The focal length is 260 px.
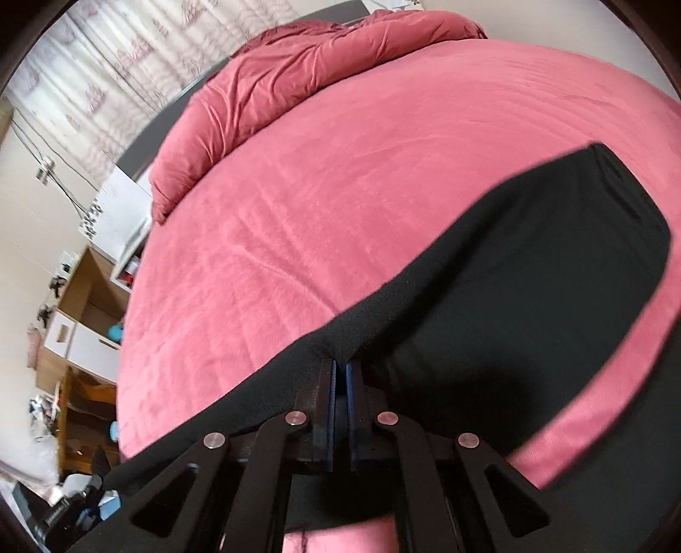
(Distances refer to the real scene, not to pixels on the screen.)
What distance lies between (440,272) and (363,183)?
172 millimetres

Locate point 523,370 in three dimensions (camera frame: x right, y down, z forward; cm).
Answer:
(10.0, 4.0, 11.1)

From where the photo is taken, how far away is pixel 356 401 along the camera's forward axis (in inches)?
3.26

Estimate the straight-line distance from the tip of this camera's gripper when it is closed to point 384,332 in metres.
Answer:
0.04

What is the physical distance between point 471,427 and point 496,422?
14mm

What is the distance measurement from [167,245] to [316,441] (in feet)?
2.29

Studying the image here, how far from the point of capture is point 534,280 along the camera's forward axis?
0.13 meters

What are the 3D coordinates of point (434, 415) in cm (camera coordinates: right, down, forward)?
(5.3, 6.5, 12.6)

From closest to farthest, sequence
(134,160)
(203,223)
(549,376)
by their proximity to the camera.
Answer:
1. (549,376)
2. (203,223)
3. (134,160)

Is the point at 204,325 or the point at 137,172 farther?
the point at 137,172

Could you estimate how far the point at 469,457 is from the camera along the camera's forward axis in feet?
0.18

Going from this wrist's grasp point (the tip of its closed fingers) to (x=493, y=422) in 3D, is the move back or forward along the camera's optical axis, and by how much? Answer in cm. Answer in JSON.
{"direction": "back", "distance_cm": 2.1}

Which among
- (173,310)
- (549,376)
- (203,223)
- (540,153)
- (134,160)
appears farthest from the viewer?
(134,160)

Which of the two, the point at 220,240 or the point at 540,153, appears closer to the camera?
the point at 540,153

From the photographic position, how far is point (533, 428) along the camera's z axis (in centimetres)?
9.6

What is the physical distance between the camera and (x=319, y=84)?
0.68 metres

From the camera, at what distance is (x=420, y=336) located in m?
0.15

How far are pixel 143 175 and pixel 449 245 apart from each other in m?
1.82

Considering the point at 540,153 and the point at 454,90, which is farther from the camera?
the point at 454,90

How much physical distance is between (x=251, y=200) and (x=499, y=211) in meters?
0.39

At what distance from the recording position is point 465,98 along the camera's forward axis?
0.29 m

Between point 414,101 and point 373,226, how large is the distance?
1.062ft

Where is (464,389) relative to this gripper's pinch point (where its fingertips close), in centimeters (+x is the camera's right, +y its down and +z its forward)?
(6.8, 1.4, -0.6)

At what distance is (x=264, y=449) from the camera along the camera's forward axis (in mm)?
59

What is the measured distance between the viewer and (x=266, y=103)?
2.250 ft

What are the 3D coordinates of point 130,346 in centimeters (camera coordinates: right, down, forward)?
(-45.5, 10.8, 43.0)

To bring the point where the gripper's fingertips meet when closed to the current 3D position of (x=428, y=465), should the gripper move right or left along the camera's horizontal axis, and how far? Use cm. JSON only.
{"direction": "right", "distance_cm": 2.1}
